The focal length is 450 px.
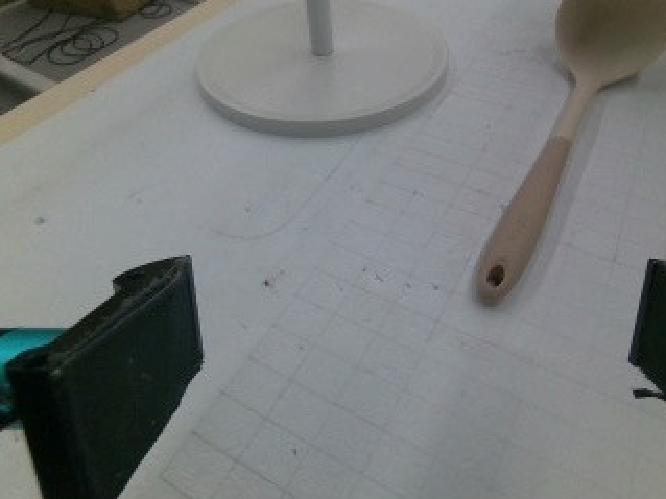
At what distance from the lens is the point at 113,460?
0.07 metres

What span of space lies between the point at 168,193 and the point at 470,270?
7.67 inches

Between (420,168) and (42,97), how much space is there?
1.056ft

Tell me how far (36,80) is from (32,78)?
2.6 cm

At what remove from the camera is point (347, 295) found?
0.771 feet

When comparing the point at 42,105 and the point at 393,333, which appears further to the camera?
the point at 42,105

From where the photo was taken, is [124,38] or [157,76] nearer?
[157,76]

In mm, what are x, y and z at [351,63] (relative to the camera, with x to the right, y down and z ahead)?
(16, -152, 369)

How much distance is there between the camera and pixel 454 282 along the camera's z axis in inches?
9.26

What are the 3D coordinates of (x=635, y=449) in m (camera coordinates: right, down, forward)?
(0.123, 0.082, 0.174)

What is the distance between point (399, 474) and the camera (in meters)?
0.18

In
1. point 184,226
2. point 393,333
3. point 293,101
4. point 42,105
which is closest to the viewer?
point 393,333

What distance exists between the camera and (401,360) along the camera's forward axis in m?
0.21

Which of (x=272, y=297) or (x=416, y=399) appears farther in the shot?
(x=272, y=297)

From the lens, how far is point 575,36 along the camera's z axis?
35.0 cm

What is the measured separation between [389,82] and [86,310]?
0.26 m

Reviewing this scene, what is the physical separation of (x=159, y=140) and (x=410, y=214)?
0.19 meters

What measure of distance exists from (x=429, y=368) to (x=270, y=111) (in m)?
0.22

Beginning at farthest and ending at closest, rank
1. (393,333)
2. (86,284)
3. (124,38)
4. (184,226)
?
(124,38) > (184,226) > (86,284) > (393,333)

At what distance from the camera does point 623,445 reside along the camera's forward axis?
175mm

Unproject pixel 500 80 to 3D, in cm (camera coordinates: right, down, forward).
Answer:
(13.8, -14.0, 36.3)

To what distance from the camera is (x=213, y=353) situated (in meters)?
0.22

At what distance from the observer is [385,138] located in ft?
1.05
